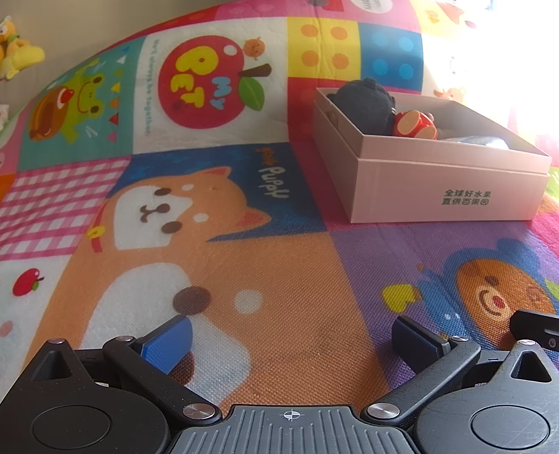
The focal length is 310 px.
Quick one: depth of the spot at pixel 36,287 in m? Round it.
0.18
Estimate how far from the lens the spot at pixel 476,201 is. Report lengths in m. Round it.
0.22
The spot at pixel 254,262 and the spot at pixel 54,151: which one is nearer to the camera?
spot at pixel 254,262
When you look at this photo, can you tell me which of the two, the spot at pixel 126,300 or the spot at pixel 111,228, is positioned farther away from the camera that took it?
spot at pixel 111,228
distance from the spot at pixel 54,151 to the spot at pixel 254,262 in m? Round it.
0.35
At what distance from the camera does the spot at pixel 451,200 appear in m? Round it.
0.22
